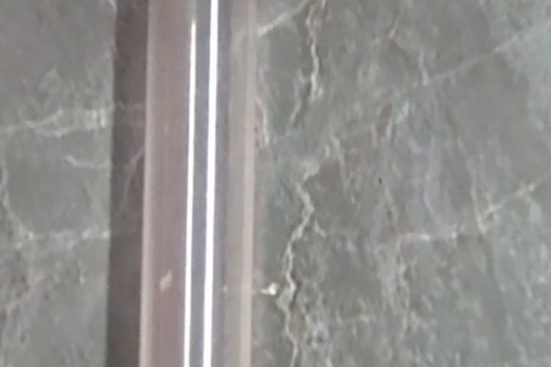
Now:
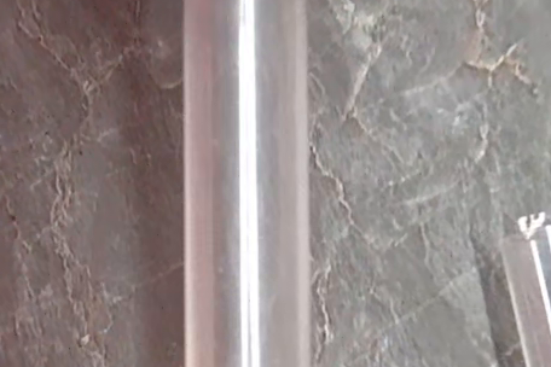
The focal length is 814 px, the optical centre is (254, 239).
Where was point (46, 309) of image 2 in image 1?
out of view
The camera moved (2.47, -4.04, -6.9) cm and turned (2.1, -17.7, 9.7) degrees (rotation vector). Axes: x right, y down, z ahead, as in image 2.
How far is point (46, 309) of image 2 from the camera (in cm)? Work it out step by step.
Same point in image 1: out of view, so can't triangulate
Estimated depth ≈ 21.5 cm
